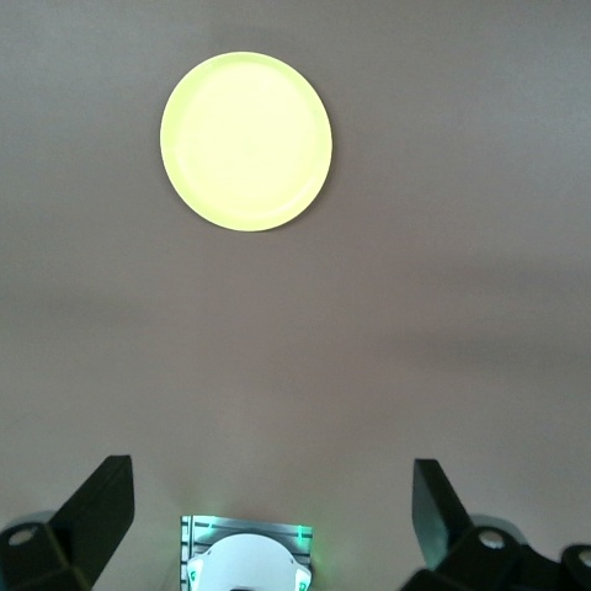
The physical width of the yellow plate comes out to 7.4 inches.
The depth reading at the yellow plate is 20.6 inches.
